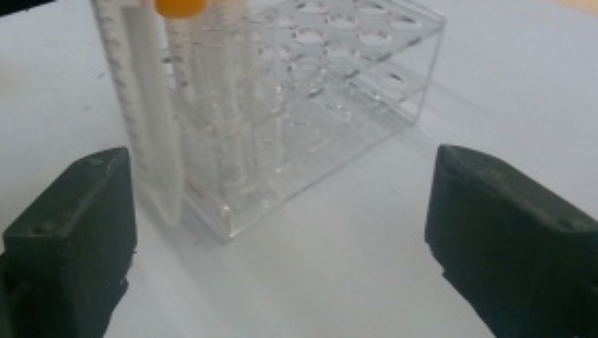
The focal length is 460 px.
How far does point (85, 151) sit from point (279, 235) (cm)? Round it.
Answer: Roughly 14 centimeters in a straight line.
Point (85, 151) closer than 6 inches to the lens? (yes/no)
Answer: no
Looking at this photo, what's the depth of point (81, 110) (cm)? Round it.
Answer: Somewhere near 31 centimeters.
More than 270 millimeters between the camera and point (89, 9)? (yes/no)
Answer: yes
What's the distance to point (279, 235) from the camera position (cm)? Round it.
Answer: It's 24 centimeters away.
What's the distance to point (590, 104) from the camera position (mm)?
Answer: 330 millimeters or so.
